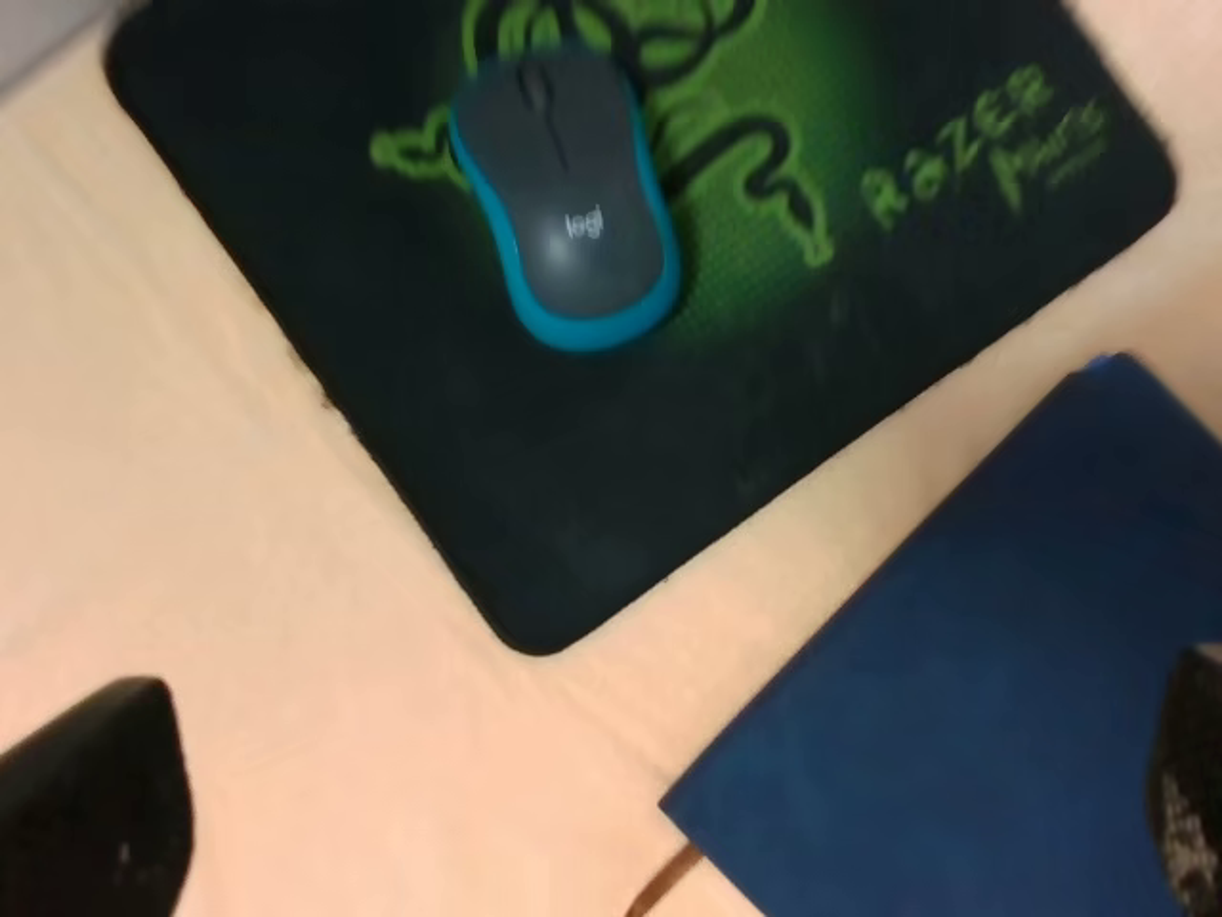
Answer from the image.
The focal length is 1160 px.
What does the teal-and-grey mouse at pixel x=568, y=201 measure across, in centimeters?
5.2
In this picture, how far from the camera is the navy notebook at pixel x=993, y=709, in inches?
14.7
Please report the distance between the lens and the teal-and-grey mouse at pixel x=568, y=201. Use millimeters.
343
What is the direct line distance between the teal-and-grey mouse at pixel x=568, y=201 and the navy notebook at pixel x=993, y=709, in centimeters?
20.8
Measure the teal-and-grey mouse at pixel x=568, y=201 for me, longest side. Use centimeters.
9.1
